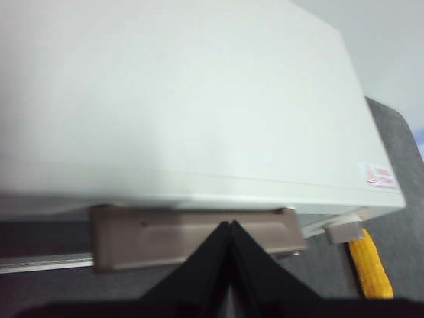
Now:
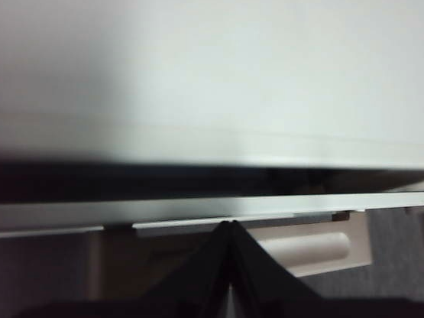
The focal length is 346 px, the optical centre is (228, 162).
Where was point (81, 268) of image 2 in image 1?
hidden
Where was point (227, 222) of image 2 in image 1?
on the gripper
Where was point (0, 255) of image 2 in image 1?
out of view
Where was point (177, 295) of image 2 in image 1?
on the gripper
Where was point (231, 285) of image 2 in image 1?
on the gripper
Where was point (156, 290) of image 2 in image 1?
on the gripper
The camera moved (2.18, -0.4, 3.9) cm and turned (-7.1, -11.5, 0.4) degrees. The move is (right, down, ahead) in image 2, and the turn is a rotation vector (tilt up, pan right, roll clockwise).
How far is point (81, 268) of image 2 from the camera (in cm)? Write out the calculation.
In image 1: hidden, so can't triangulate
Depth ≈ 27.5 cm
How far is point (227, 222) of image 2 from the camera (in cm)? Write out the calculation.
In image 1: it moves with the camera, so can't triangulate
Depth ≈ 12.7 cm
